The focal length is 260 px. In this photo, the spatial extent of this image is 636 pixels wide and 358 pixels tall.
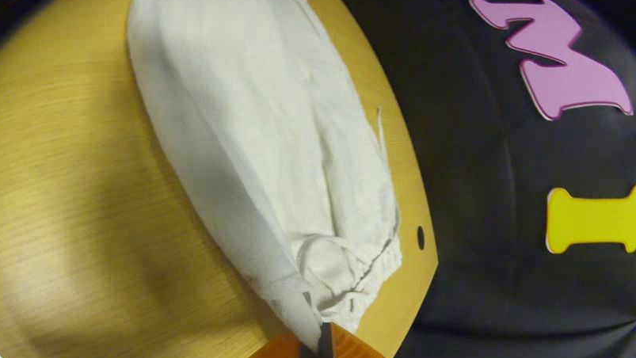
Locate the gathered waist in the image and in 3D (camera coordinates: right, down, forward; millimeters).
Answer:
[347,274], at (29, 103, 226)

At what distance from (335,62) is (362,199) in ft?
0.742

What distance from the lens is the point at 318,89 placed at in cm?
28.2

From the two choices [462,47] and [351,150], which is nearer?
[351,150]

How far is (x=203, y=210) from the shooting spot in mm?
137

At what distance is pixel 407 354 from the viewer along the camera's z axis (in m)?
0.477

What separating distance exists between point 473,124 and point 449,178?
0.163m

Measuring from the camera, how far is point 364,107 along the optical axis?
0.407 meters

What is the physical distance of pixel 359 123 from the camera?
332mm

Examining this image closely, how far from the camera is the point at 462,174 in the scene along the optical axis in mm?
536

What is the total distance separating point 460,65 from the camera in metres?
0.458

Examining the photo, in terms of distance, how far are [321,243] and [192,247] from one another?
0.112 metres

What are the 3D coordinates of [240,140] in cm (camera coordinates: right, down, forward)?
(-5.6, -3.3, 17.7)

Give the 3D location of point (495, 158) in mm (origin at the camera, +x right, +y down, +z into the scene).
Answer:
(393, -70, 467)

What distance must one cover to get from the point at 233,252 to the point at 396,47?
65.7 cm

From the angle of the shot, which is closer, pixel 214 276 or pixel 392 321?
pixel 214 276

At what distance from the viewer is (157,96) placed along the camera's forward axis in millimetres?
124

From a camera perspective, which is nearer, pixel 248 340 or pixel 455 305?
pixel 248 340
